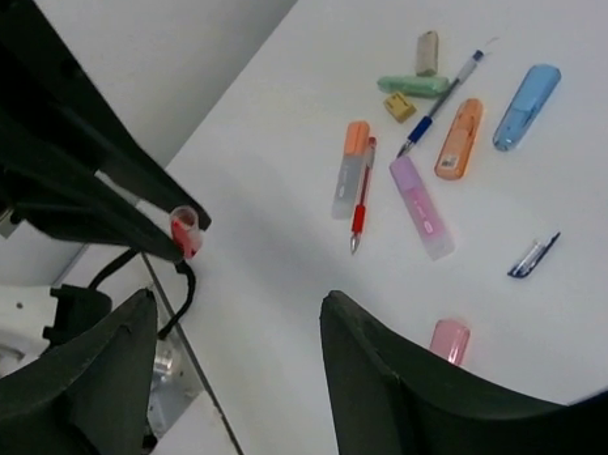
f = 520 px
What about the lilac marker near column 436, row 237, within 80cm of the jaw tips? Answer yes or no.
Yes.
